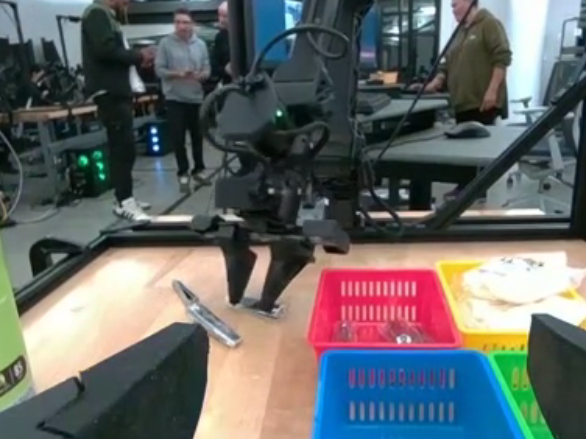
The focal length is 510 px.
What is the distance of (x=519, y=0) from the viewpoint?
412.0cm

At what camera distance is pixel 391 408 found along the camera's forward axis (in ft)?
1.19

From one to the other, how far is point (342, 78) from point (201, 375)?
0.58 m

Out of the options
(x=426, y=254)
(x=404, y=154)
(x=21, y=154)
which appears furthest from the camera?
(x=21, y=154)

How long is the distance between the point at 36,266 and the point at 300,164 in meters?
0.46

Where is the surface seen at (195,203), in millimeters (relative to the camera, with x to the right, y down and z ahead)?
(-641, -106, 3399)

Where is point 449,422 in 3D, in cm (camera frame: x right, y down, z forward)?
(11.5, 14.9, 35.6)

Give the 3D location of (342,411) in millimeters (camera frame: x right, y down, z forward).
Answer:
(36, 141, 361)

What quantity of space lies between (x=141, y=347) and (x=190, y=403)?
0.02m

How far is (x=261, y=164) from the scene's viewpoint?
516 mm

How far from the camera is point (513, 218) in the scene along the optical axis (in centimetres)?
79.5

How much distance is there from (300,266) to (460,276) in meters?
0.17

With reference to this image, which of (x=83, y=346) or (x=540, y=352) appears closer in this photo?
(x=540, y=352)

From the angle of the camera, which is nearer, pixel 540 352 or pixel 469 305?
pixel 540 352

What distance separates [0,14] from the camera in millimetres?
4208

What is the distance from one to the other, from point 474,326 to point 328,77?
336mm

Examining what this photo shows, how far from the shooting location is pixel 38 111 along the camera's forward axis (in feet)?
11.69

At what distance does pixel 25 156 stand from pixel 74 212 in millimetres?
629

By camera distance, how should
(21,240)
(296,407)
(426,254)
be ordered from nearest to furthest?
(296,407)
(426,254)
(21,240)

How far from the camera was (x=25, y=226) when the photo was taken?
3.31m

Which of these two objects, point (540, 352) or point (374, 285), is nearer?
point (540, 352)

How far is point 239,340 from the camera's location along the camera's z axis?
499 millimetres

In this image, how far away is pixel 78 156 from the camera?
380.8 cm
